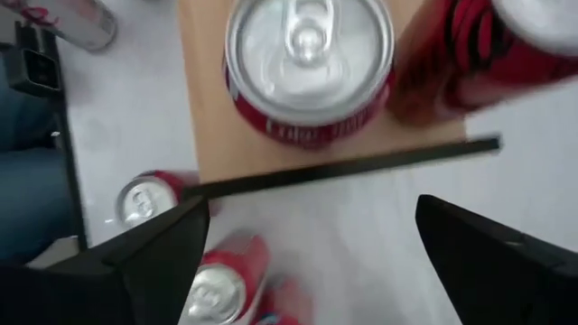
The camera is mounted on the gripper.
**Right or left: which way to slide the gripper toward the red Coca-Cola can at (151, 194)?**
The answer is left.

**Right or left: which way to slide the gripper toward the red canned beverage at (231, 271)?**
The answer is left.

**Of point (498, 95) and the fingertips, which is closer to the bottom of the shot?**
The fingertips are nearer the bottom of the shot than point (498, 95).

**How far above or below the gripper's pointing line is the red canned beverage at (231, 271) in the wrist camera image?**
About 0.11 m down.

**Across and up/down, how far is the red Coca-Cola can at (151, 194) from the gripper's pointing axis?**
Go 0.13 m left and 0.06 m down.

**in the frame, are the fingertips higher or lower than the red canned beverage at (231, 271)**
The fingertips are higher in the frame.

